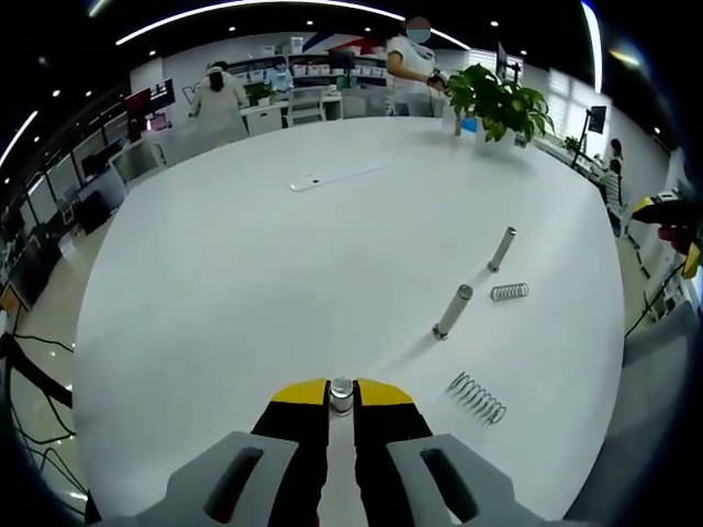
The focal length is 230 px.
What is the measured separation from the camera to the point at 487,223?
30.9cm

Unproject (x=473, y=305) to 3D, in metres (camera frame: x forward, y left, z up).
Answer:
(0.206, -0.128, -0.032)

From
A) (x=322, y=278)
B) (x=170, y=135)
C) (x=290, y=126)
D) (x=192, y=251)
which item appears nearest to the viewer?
(x=322, y=278)

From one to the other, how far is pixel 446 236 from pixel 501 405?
0.214 metres

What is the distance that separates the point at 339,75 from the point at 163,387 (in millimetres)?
5920

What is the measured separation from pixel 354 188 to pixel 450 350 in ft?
0.983

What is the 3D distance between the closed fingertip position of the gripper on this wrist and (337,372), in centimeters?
5.6

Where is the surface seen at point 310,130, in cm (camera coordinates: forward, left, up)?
(75.0, 13.4, 54.4)

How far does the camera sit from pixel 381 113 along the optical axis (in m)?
2.506

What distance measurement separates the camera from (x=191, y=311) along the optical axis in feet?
0.670

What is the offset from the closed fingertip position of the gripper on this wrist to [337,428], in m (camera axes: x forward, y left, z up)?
(0.021, 0.009, -0.050)

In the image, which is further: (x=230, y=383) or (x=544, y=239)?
(x=544, y=239)

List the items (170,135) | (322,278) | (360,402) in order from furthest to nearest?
1. (170,135)
2. (322,278)
3. (360,402)

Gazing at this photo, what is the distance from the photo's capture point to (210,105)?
1478mm

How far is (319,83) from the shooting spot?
156.75 inches

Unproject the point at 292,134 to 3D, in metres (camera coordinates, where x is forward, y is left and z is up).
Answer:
(0.710, 0.190, 0.500)

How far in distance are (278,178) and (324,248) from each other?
246 mm

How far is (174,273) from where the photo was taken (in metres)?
0.243

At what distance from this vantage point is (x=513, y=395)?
13.9cm

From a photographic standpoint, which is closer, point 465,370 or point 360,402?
point 360,402

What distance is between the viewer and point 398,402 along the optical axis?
0.082m

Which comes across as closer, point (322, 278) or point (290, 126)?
point (322, 278)

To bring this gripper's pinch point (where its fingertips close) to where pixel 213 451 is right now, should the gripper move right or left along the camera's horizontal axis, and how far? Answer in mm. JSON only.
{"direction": "left", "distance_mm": 42}

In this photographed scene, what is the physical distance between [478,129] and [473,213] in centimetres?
53.8

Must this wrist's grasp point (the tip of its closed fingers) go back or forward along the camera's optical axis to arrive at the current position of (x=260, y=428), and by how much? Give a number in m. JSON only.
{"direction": "back", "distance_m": 0.051}

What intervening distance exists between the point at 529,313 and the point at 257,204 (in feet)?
1.343

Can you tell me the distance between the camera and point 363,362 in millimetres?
173
